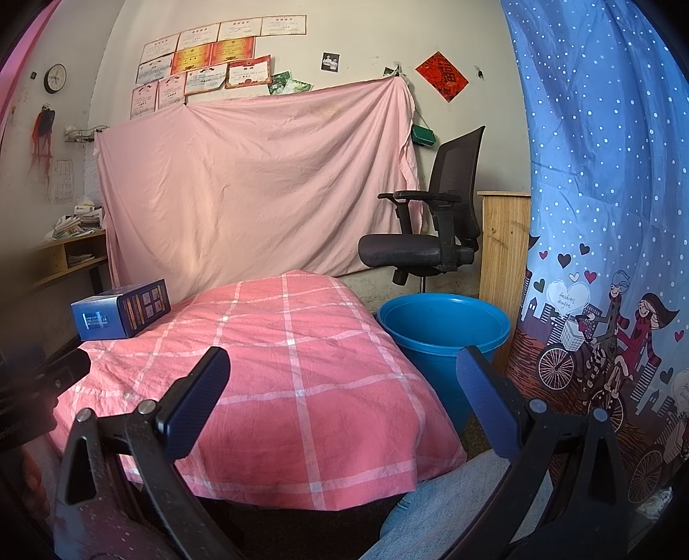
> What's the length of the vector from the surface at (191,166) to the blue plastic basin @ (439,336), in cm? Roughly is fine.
142 cm
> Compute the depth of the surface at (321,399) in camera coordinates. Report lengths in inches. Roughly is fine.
9 in
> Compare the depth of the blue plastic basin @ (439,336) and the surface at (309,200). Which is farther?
The surface at (309,200)
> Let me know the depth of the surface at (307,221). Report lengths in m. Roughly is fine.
1.40 m
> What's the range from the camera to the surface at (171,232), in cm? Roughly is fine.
124 cm
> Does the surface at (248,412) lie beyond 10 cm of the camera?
Yes
